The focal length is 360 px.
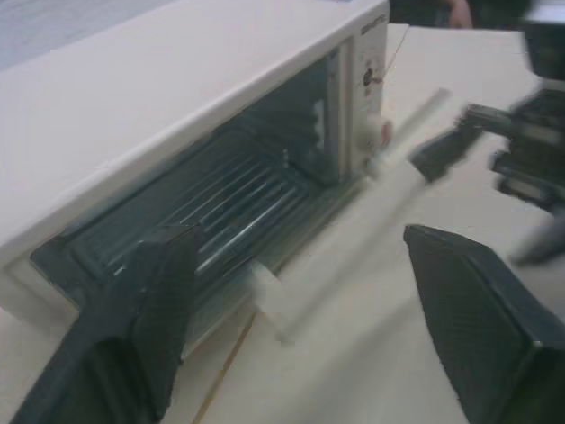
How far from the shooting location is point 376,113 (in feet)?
1.064

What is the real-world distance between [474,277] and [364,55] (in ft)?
0.811

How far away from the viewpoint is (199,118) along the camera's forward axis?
0.608 ft

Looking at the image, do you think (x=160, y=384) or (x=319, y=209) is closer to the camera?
(x=160, y=384)

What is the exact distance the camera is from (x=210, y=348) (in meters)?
0.296

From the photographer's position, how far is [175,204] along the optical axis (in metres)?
0.370

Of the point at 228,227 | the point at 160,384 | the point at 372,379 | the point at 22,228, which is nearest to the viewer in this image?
the point at 160,384

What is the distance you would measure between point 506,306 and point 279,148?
354mm

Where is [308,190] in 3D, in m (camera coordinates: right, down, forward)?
(0.027, -0.023, 0.371)

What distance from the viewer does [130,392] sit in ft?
0.211

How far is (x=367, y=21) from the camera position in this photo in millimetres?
259

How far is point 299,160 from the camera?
38.7 cm

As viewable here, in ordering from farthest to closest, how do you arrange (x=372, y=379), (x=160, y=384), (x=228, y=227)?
(x=228, y=227), (x=372, y=379), (x=160, y=384)

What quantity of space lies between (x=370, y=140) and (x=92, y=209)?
0.255 metres

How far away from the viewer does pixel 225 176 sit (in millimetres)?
396

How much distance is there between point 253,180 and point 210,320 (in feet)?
0.538

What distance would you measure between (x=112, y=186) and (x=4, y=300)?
0.257 ft

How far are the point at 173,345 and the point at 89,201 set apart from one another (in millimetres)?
109

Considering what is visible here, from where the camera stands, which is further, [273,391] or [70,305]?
[273,391]

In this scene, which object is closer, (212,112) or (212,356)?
(212,112)

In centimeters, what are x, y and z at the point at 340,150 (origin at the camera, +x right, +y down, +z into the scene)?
(5.4, -5.7, 33.3)

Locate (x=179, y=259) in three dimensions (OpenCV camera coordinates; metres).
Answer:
(-0.023, 0.011, 0.080)

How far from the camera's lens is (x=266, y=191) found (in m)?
0.377
